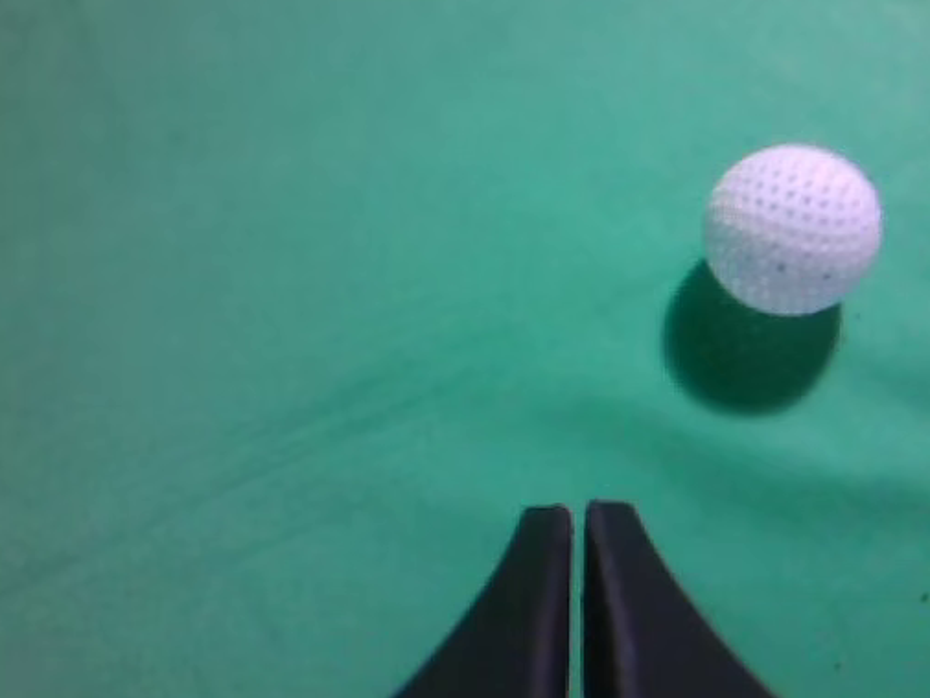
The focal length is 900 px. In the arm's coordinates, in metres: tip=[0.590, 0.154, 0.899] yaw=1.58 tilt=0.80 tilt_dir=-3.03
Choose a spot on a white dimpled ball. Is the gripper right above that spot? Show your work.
White dimpled ball: at (792, 220)
Spot straight below the gripper: (619, 647)
Offset right in the image ≈ 0.042 m
Offset up in the image ≈ 0.087 m
Image right, in the arm's axes = (cos(yaw), sin(yaw)) = (cos(1.58), sin(1.58)) = (-0.009, 1.000)
Image up, in the arm's axes = (-sin(yaw), cos(yaw)) = (-1.000, -0.009)
Move = offset right × image right + offset up × image up = 0.042 × (-0.009, 1.000) + 0.087 × (-1.000, -0.009) = (-0.087, 0.041) m
Target = tip + move = (0.590, 0.154) + (-0.087, 0.041) = (0.503, 0.195) m
Distance to move = √((-0.087)² + 0.041²) = 0.096 m
Lined up (within 0.02 m)? 0.096 ≥ 0.02, so no
